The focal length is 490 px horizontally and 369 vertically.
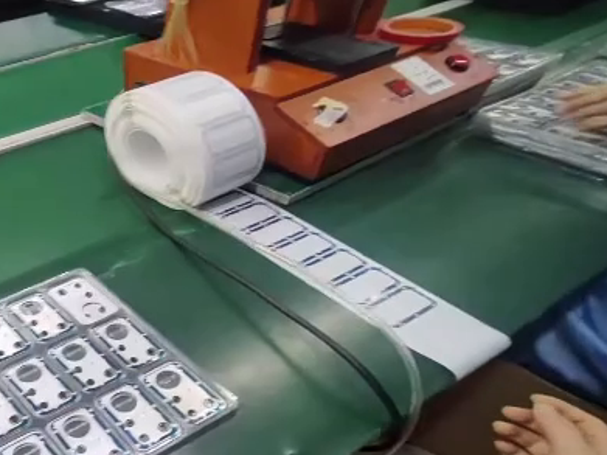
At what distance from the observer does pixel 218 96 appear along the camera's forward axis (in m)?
0.534

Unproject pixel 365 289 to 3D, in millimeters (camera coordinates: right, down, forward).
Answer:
(57, 81, 528)

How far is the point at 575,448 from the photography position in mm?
406

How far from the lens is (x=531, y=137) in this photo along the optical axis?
2.632 feet

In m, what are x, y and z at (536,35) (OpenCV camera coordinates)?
(0.488, -0.567, 1.580)

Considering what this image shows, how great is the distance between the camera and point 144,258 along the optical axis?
50.4cm

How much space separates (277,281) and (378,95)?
0.321m

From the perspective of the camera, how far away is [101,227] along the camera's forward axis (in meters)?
0.534

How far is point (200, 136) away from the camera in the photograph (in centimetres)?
51.2

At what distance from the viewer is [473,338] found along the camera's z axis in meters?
0.505

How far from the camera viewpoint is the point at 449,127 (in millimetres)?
822

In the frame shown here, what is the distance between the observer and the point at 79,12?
47.21 inches

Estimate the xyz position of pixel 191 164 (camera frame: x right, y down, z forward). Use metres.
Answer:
(-0.113, -0.087, 0.529)

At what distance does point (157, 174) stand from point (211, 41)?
219mm

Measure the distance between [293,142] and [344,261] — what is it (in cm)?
18.4
